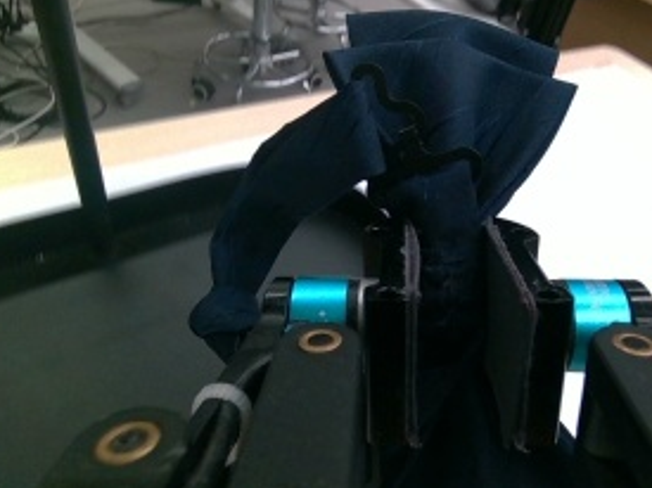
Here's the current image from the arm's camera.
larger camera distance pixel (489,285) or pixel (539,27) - Pixel (539,27).
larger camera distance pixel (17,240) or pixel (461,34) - Pixel (17,240).
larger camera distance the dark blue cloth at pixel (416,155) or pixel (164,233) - Pixel (164,233).
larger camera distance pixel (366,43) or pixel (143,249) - Pixel (143,249).
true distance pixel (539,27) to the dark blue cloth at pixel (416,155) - 1579 mm.
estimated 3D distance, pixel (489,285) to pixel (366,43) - 49 mm.
